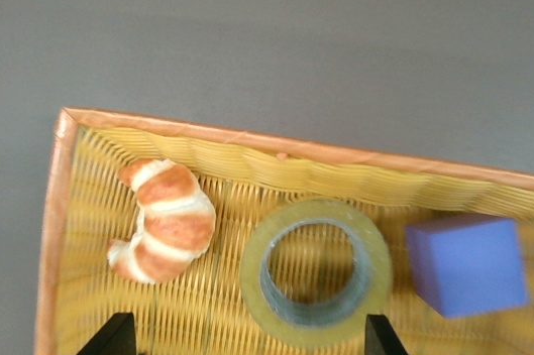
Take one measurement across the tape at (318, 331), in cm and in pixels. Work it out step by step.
Actual span ≈ 11.2 cm
Opposite edges: (256, 322), (372, 223)
Apparent span = √((372 − 256)² + (322 − 223)²) = 153 px
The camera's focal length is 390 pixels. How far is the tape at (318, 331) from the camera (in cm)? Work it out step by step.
Distance = focal length × actual span ÷ apparent span = 390 × 11.2 ÷ 153 = 28.5 cm
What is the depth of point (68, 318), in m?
0.30
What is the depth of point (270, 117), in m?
0.34
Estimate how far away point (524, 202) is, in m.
0.29
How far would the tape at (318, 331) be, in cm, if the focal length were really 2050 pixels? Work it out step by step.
Distance = focal length × actual span ÷ apparent span = 2050 × 11.2 ÷ 153 = 150.1 cm
